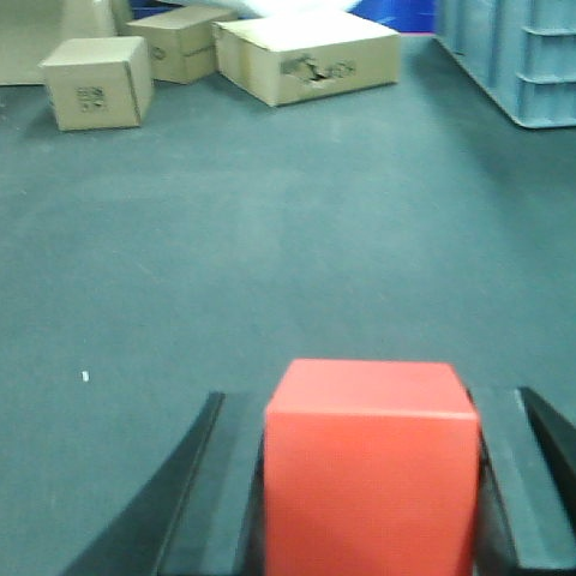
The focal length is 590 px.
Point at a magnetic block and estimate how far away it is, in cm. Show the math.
Location: (371, 449)
Edge pixels: (264, 468), (478, 468)
Size in pixels = 478 - 264 = 214 px
Physical size ≈ 3.2 cm
Depth = focal length * physical size / size in pixels = 590 * 3.2 / 214 = 8.8 cm
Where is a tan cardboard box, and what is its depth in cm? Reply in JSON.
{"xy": [286, 59], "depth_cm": 89.1}
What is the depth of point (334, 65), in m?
0.935
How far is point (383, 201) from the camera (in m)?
0.660
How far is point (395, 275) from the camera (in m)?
0.542
